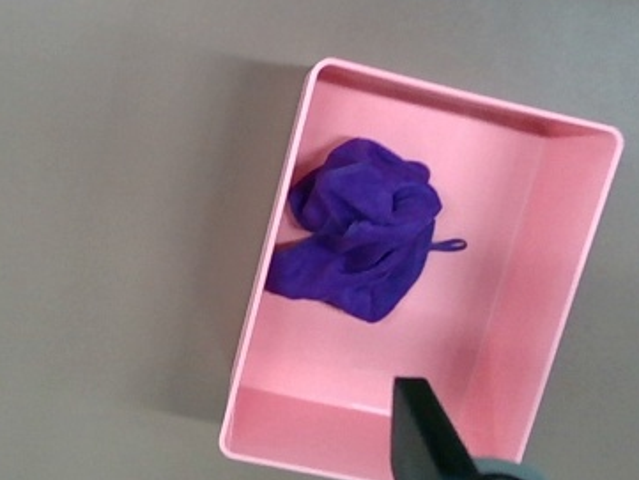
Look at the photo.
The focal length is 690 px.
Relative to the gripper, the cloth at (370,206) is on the right.
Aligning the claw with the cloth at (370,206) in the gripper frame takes 117mm to the right and 36mm down.
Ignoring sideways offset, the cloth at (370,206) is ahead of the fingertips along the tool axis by 385mm.
